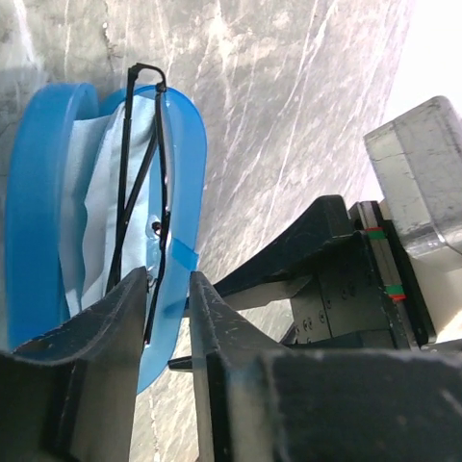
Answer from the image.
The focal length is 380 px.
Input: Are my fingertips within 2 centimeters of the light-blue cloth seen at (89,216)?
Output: no
